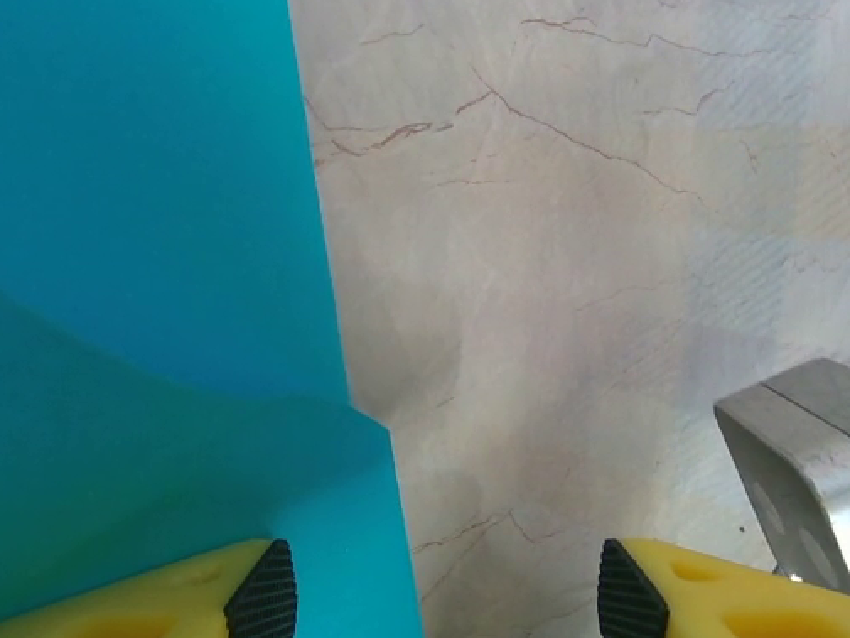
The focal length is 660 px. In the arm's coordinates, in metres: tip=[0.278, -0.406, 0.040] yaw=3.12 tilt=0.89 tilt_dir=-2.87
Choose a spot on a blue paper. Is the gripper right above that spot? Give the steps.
Blue paper: pixel (129, 385)
Where the gripper would land: (356, 529)
Offset right in the picture ≈ -0.032 m
Offset up in the picture ≈ 0.032 m
Picture right, in the arm's axes = (cos(yaw), sin(yaw)) = (cos(3.12), sin(3.12)) = (-1.000, 0.022)
Picture up, in the arm's axes = (-sin(yaw), cos(yaw)) = (-0.022, -1.000)
Move = offset right × picture right + offset up × picture up = -0.032 × (-1.000, 0.022) + 0.032 × (-0.022, -1.000) = (0.031, -0.033) m
Goal = tip + move = (0.278, -0.406) + (0.031, -0.033) = (0.309, -0.439) m
Distance to move = √(0.031² + (-0.033)²) = 0.045 m
Lined up (within 0.02 m)? 0.045 ≥ 0.02, so no
